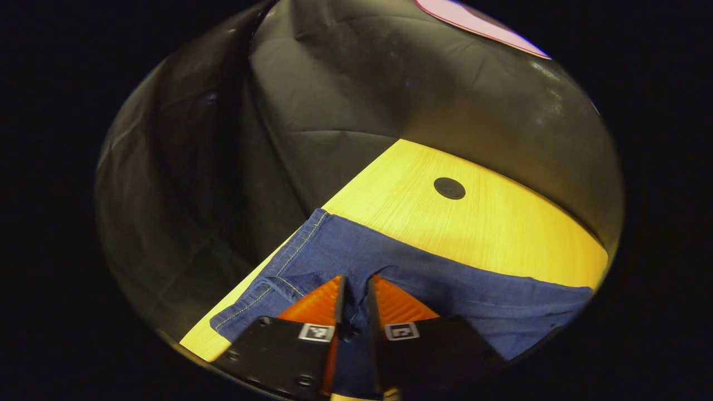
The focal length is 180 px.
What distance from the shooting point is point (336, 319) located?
0.07 metres

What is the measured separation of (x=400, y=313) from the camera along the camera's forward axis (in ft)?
0.25

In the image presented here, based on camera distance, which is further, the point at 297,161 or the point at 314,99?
the point at 297,161

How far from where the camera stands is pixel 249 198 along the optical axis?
18.21 inches

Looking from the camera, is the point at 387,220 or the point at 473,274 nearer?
the point at 473,274

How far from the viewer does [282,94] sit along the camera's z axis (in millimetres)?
351

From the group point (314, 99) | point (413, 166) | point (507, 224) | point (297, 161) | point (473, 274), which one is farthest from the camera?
point (297, 161)

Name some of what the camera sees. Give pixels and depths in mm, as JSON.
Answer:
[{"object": "bench", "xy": [490, 223], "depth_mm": 189}, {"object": "jeans", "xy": [445, 278], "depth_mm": 139}]

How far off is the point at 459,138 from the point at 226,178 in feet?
1.82

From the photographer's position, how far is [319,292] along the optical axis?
4.15 inches

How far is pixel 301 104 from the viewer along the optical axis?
14.71 inches

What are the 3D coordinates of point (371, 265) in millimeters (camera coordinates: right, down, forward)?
(13, 63, 154)

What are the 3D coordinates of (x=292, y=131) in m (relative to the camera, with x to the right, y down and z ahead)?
(-0.179, -0.231, 0.434)

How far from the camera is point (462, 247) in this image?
6.61 inches

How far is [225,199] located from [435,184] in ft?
1.59

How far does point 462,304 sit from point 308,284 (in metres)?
0.14

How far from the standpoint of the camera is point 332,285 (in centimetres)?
11.7

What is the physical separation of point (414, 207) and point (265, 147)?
441 mm
